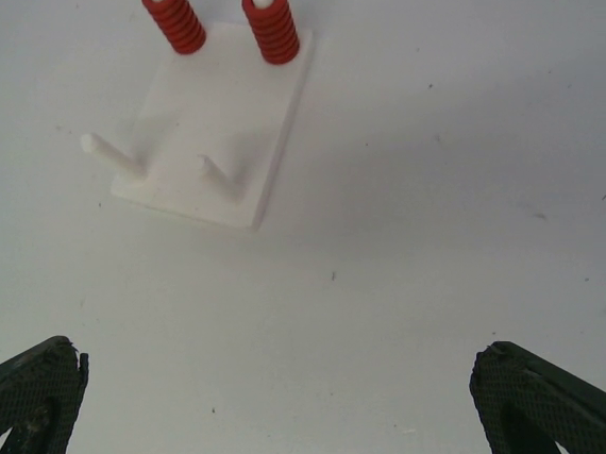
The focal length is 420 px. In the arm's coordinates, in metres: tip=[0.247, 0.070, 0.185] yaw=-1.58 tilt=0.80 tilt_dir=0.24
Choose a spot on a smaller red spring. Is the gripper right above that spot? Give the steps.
Smaller red spring: pixel (174, 15)
Where the gripper would land: (342, 356)
Offset right in the image ~ -0.102 m
Offset up in the image ~ 0.237 m
Image right, in the arm's axes = (cos(yaw), sin(yaw)) = (cos(-1.58), sin(-1.58)) = (-0.009, -1.000)
Image up, in the arm's axes = (-sin(yaw), cos(yaw)) = (1.000, -0.009)
Move = offset right * image right + offset up * image up = -0.102 * (-0.009, -1.000) + 0.237 * (1.000, -0.009) = (0.238, 0.100) m
New position = tip + move = (0.247, 0.070) + (0.238, 0.100) = (0.485, 0.170) m
Distance to move = sqrt(0.238**2 + 0.100**2) = 0.258 m
Lined up (within 0.02 m)? 0.258 >= 0.02, so no
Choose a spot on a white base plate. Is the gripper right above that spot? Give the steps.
White base plate: pixel (219, 103)
Where the gripper would land: (342, 356)
Offset right in the image ~ -0.084 m
Offset up in the image ~ 0.188 m
Image right, in the arm's axes = (cos(yaw), sin(yaw)) = (cos(-1.58), sin(-1.58)) = (-0.009, -1.000)
Image up, in the arm's axes = (-sin(yaw), cos(yaw)) = (1.000, -0.009)
Move = offset right * image right + offset up * image up = -0.084 * (-0.009, -1.000) + 0.188 * (1.000, -0.009) = (0.189, 0.082) m
New position = tip + move = (0.247, 0.070) + (0.189, 0.082) = (0.436, 0.152) m
Distance to move = sqrt(0.189**2 + 0.082**2) = 0.206 m
Lined up (within 0.02 m)? 0.206 >= 0.02, so no
